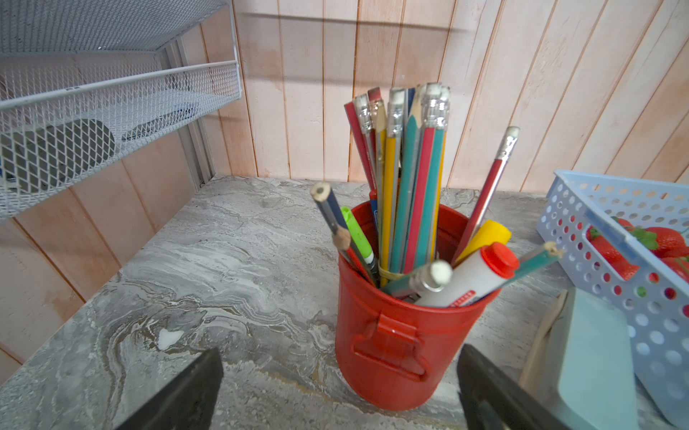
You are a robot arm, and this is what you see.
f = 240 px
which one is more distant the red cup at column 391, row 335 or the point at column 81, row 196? The point at column 81, row 196.
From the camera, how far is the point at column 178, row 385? 7.3 cm.
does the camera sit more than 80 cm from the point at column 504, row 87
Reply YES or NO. NO.
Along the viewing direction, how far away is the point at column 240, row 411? 17.2 cm.
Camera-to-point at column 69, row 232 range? 26.0 cm.
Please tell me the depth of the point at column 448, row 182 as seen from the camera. 47.9 cm.
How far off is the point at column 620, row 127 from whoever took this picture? 41.5 cm.
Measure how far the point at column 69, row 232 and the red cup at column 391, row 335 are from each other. 34.9 cm.
